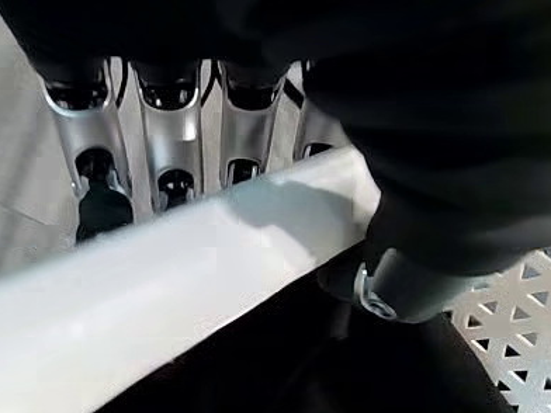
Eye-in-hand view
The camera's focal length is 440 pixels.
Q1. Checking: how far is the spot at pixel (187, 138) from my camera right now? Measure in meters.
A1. The camera is 0.119 meters from the spot at pixel (187, 138).

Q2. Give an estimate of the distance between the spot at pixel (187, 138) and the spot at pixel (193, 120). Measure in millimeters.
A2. About 13 millimeters apart.

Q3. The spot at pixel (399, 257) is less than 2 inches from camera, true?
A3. Nope

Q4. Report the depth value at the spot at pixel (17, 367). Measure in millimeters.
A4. It's roughly 61 millimeters from the lens.

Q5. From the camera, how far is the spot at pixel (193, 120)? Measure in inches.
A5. The camera is 5.1 inches from the spot at pixel (193, 120).

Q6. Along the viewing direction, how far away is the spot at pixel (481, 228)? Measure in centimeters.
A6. 7.4 centimeters from the camera.

